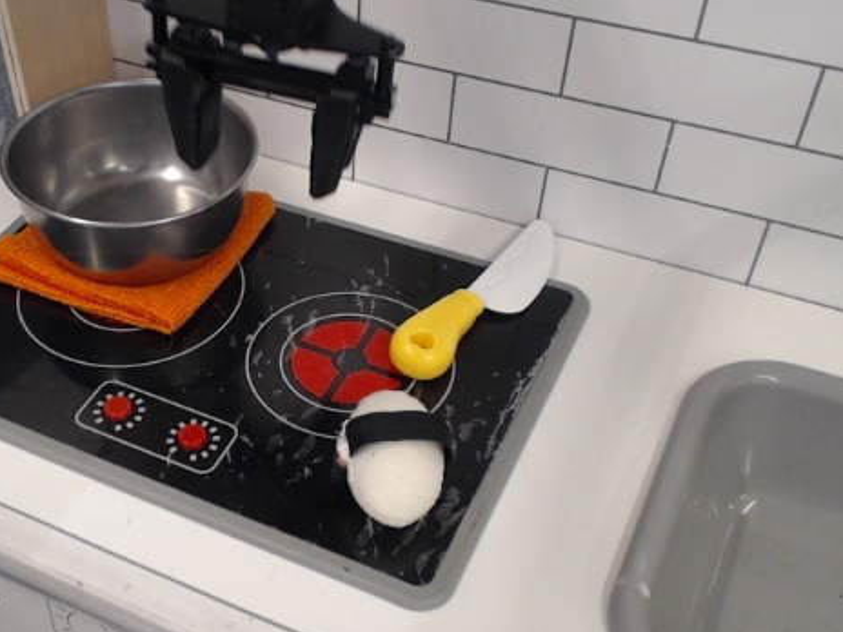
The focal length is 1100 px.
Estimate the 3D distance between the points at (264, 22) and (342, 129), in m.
0.05
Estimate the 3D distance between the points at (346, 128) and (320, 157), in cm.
1.8
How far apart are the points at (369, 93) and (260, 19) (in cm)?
4.9
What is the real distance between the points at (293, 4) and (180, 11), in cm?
4.9
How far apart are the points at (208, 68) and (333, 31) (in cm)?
5.4
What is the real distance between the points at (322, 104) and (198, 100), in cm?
5.6
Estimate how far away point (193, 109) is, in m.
0.44
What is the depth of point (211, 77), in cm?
43.9
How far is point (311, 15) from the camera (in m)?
0.42
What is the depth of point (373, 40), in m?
0.41
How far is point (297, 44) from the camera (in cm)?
41.0
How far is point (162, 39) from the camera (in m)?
0.44
